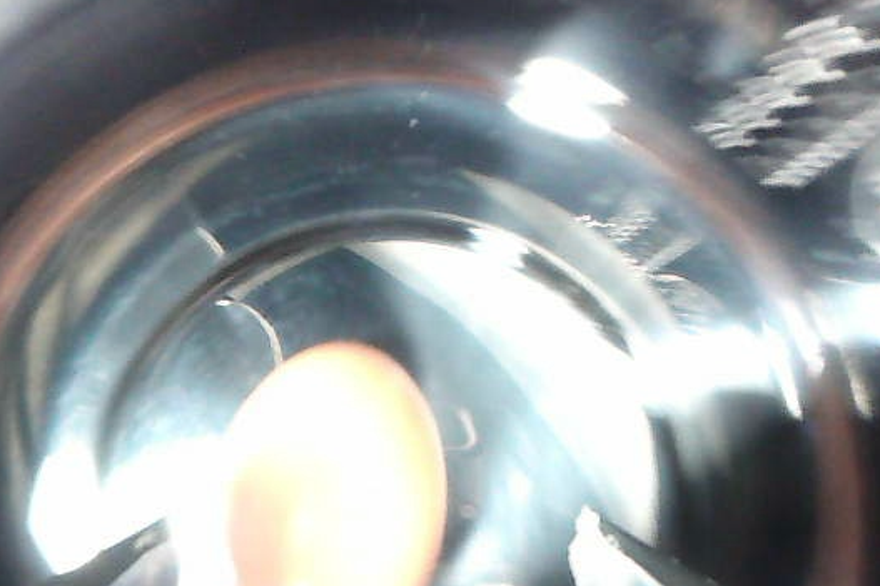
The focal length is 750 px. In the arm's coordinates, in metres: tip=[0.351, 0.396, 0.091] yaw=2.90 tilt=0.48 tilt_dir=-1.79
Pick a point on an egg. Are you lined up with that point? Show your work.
Egg: pixel (336, 506)
Spot straight below the gripper: (379, 530)
Gap right in the image: about -0.008 m
Gap up in the image: about 0.005 m
Image right, in the arm's axes = (cos(yaw), sin(yaw)) = (cos(2.90), sin(2.90)) = (-0.971, 0.239)
Image up, in the arm's axes = (-sin(yaw), cos(yaw)) = (-0.239, -0.971)
Move = gap right * image right + gap up * image up = -0.008 * (-0.971, 0.239) + 0.005 * (-0.239, -0.971) = (0.007, -0.007) m
New position = tip + move = (0.351, 0.396) + (0.007, -0.007) = (0.358, 0.389) m
Distance to move = sqrt(0.007^2 + (-0.007)^2) = 0.010 m
Lined up (within 0.02 m)? 0.010 < 0.02, so yes
